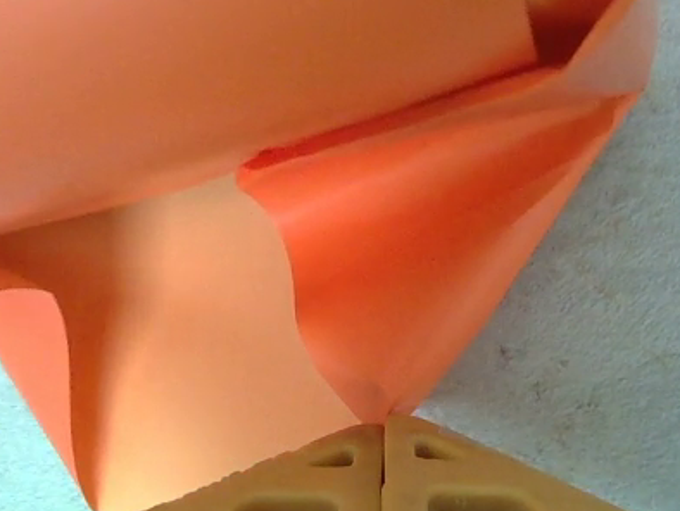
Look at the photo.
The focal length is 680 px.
> Distance from the spot at pixel [204, 201] to the spot at pixel [351, 275]? Give it in m.
Around 0.036 meters
> Distance from the spot at pixel [102, 415] to the spot at pixel [68, 294]? Give it in m.
Around 0.024 meters
> Distance from the spot at pixel [390, 304] to the spot at pixel [113, 290]? Give it in m.
Around 0.058 meters
